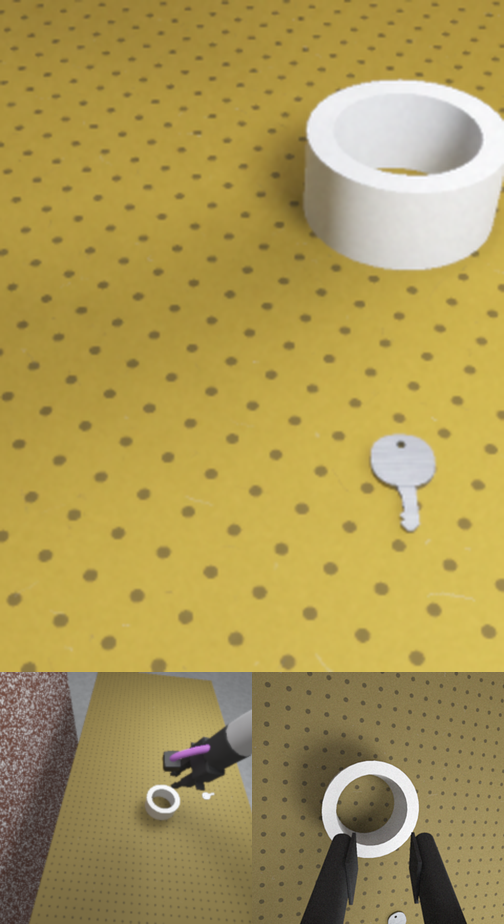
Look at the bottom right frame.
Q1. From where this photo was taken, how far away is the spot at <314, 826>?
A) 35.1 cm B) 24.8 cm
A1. B) 24.8 cm

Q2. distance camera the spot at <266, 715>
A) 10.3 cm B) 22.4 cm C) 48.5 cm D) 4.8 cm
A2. B) 22.4 cm

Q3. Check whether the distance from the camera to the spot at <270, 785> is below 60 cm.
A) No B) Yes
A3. B) Yes

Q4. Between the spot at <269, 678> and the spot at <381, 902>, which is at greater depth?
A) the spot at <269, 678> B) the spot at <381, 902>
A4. B) the spot at <381, 902>

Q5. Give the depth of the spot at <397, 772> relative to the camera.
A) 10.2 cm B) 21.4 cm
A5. B) 21.4 cm

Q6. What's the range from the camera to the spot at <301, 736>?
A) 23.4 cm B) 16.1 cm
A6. A) 23.4 cm

